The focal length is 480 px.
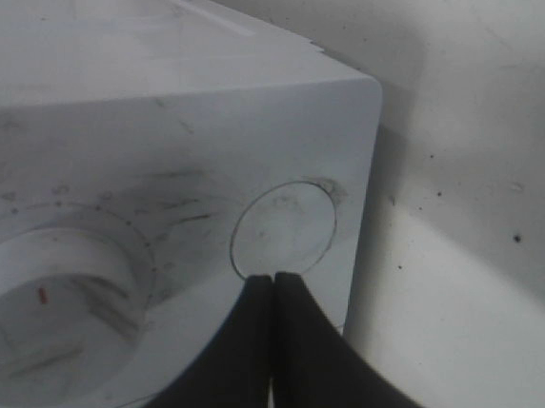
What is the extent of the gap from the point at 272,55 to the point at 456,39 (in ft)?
0.172

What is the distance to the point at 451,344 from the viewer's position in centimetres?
15.5

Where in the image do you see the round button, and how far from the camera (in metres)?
(282,225), 0.139 metres

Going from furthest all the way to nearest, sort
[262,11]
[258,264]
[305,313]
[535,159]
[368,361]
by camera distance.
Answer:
[262,11], [368,361], [258,264], [535,159], [305,313]

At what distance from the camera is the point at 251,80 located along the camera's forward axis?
0.119 meters

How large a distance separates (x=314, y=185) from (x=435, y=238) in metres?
0.045

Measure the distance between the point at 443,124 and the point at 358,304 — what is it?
0.293ft

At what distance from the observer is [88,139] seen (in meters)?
0.102

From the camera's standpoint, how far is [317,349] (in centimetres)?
8.3

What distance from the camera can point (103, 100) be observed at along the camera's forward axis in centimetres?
10.0

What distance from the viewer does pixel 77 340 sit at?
4.10 inches

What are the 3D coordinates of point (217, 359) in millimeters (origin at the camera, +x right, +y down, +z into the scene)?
(-9, 26, 80)

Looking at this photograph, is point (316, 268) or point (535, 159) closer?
point (535, 159)

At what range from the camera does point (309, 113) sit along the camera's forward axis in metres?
0.126

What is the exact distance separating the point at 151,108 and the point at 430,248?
0.326 feet

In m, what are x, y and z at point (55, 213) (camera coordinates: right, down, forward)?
(-0.048, 0.002, 0.105)

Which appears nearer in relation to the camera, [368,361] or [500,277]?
[500,277]

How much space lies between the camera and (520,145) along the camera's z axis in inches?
4.72
